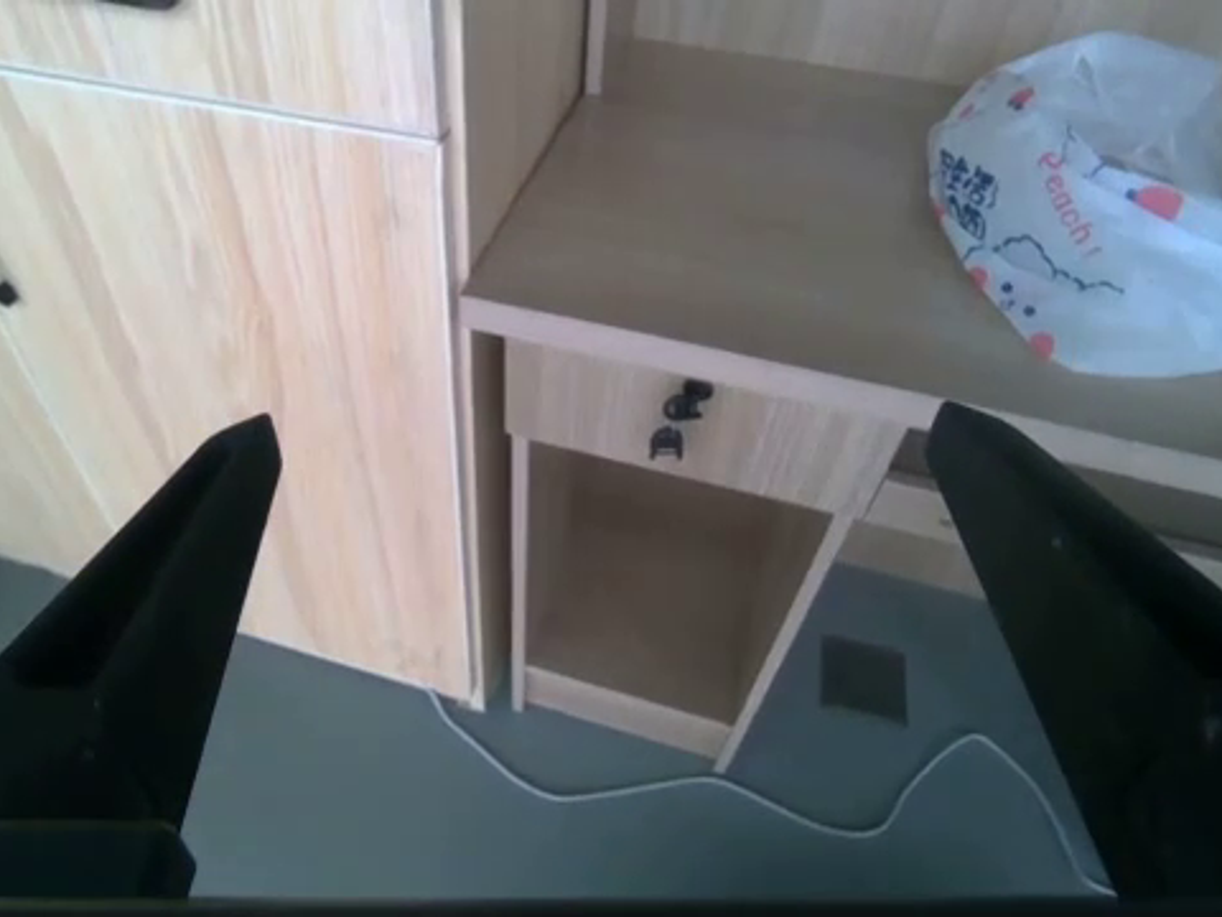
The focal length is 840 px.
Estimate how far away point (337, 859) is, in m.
0.934
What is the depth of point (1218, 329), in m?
0.474
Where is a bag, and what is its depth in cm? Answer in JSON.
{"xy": [1141, 255], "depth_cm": 48.1}
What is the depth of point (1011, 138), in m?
0.535
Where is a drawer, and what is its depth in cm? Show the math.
Position in the image: (803, 454)
Edges: (508, 385), (883, 472)
Apparent span = √((883 - 508)² + (472 - 385)²) = 385 px
Physical span ≈ 26.5 cm
Depth = focal length × physical span / apparent span = 840 × 26.5 / 385 = 57.8 cm
